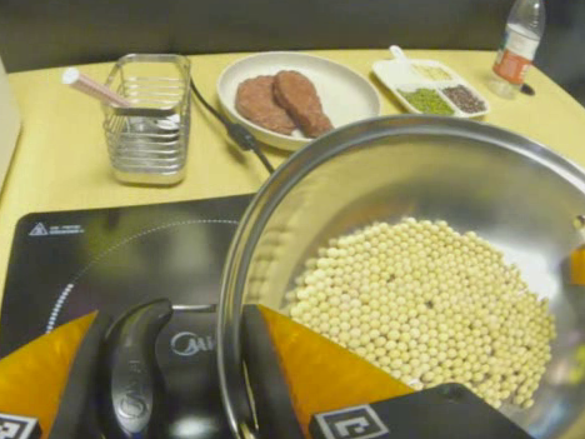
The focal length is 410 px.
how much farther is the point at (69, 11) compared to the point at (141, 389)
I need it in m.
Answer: Approximately 0.296 m
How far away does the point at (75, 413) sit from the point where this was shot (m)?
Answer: Approximately 0.079 m
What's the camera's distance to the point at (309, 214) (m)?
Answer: Approximately 0.211 m
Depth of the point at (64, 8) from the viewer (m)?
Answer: Approximately 0.389 m
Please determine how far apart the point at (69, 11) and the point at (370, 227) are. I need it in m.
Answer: Approximately 0.481 m
